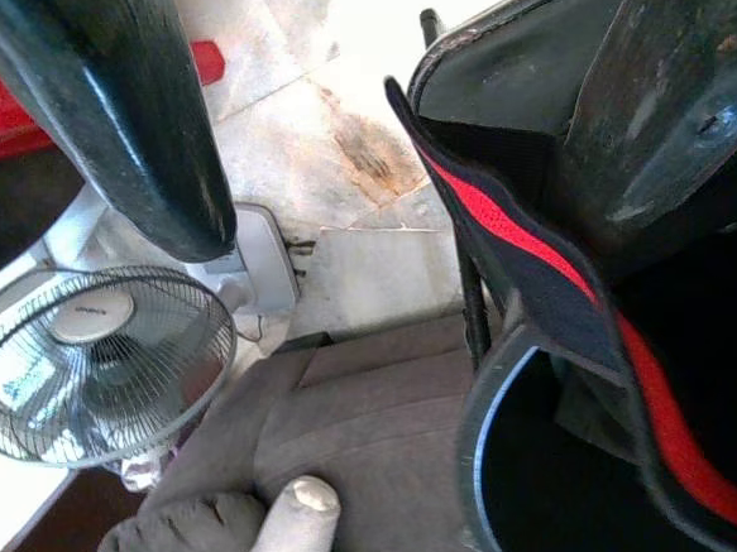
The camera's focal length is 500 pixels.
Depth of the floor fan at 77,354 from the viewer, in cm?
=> 66.1 cm
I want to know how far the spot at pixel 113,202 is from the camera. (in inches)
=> 2.6 in
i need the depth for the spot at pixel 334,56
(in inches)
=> 29.9 in
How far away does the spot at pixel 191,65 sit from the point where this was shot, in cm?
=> 6.8 cm
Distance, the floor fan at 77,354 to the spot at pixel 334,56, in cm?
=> 55.1 cm
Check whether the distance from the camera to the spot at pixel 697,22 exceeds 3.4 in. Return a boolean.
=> false
